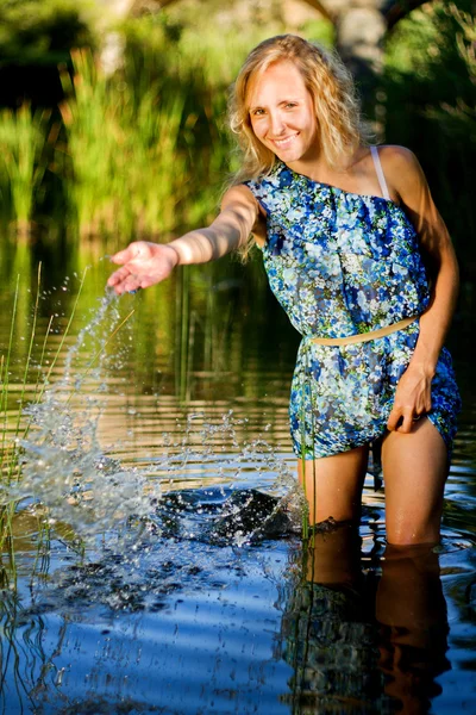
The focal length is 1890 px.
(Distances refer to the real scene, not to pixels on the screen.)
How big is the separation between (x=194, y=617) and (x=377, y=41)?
74.4 feet

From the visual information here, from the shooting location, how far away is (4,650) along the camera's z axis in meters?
4.25

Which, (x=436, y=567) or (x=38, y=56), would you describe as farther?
(x=38, y=56)

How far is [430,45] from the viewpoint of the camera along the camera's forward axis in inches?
708

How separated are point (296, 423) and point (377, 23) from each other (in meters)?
22.3

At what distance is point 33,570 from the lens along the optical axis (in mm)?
5119

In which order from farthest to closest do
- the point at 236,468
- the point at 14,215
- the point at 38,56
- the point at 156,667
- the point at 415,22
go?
the point at 38,56
the point at 14,215
the point at 415,22
the point at 236,468
the point at 156,667

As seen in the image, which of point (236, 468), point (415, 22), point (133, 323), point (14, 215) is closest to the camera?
point (236, 468)

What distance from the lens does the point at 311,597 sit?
4.97 m

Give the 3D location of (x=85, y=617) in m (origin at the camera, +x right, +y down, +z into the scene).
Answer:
(-0.37, 0.63, 4.61)

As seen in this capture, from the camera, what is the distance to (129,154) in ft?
67.2

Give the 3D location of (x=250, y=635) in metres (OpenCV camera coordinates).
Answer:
(0.03, 0.66, 4.49)

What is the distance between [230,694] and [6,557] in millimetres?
1469

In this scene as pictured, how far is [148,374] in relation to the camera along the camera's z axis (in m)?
9.91

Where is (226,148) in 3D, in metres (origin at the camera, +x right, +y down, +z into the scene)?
(-0.13, -2.43, 22.00)

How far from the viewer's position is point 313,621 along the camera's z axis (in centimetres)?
468

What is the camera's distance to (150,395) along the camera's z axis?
29.6 ft

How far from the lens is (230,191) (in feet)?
17.6

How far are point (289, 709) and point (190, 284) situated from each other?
12999mm

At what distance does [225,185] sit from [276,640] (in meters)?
1.67

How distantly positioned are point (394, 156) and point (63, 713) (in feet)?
6.85

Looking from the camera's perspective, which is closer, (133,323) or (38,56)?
(133,323)

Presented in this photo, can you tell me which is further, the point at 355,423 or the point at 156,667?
the point at 355,423
